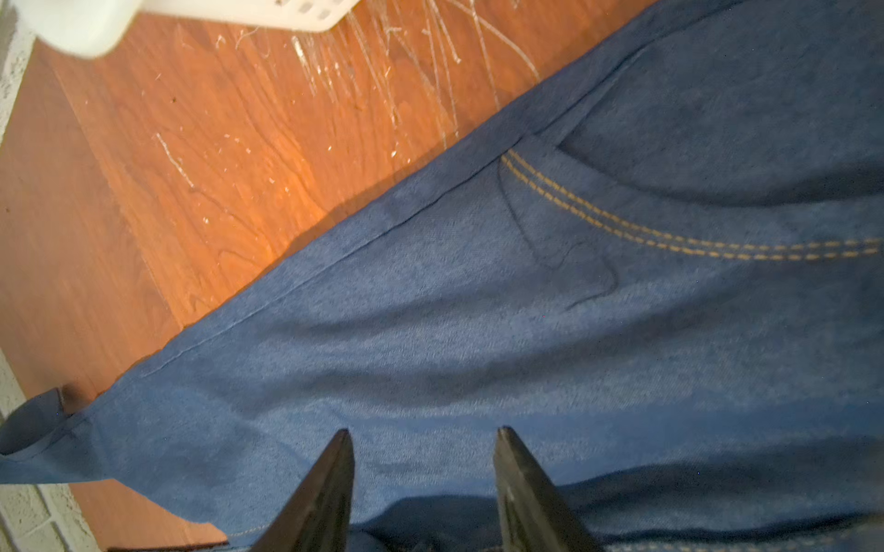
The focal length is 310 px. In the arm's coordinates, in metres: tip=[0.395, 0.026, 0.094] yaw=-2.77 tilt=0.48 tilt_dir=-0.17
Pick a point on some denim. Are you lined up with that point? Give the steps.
Denim: at (478, 311)
Spot straight below the gripper: (484, 341)
Offset right in the image: about -0.004 m
Offset up in the image: about 0.014 m
Image right, in the arm's axes = (cos(yaw), sin(yaw)) = (cos(-2.77), sin(-2.77)) = (-0.932, -0.363)
Image up, in the arm's axes = (-sin(yaw), cos(yaw)) = (0.363, -0.932)
Move = offset right * image right + offset up * image up = -0.004 * (-0.932, -0.363) + 0.014 * (0.363, -0.932) = (0.009, -0.012) m
New position = tip + move = (0.395, 0.026) + (0.009, -0.012) = (0.404, 0.014) m
Length of the move = sqrt(0.009^2 + (-0.012)^2) = 0.015 m
Lined up (within 0.02 m)? 0.015 < 0.02, so yes
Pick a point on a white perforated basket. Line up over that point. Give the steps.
White perforated basket: at (95, 23)
Spot straight below the gripper: (484, 341)
Offset right in the image: about -0.088 m
Offset up in the image: about 0.113 m
Image right, in the arm's axes = (cos(yaw), sin(yaw)) = (cos(-2.77), sin(-2.77)) = (-0.932, -0.363)
Image up, in the arm's axes = (-sin(yaw), cos(yaw)) = (0.363, -0.932)
Move = offset right * image right + offset up * image up = -0.088 * (-0.932, -0.363) + 0.113 * (0.363, -0.932) = (0.123, -0.073) m
New position = tip + move = (0.395, 0.026) + (0.123, -0.073) = (0.518, -0.047) m
Length of the move = sqrt(0.123^2 + (-0.073)^2) = 0.143 m
Already lined up (within 0.02 m)? 0.143 >= 0.02, so no
